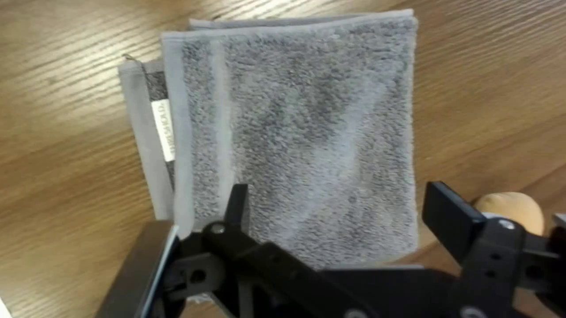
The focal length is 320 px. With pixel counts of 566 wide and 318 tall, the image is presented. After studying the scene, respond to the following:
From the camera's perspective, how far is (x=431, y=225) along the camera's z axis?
155 millimetres

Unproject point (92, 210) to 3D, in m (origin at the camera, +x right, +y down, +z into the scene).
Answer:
(-0.122, 0.032, 0.206)

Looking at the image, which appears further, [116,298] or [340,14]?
[340,14]

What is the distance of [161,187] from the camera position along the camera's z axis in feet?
0.698

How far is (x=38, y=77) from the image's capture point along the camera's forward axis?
0.641ft

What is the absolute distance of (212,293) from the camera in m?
0.114

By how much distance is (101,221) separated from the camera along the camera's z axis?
8.19 inches

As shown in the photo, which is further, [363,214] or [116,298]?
[363,214]

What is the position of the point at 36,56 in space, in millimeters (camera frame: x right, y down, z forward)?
(-148, -62, 195)

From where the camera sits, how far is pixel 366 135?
236mm

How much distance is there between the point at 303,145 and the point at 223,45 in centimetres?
8.6

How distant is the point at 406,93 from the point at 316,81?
6.8 centimetres

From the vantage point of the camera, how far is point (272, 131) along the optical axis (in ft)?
0.733

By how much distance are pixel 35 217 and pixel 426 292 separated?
8.78 inches

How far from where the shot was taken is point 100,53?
0.659 ft

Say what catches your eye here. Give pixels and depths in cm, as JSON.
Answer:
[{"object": "towel", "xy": [305, 110], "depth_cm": 22.7}, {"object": "plushie", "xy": [515, 210], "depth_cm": 24.3}]

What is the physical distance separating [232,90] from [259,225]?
0.095m

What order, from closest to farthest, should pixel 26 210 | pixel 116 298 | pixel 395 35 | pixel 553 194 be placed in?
pixel 116 298, pixel 26 210, pixel 395 35, pixel 553 194
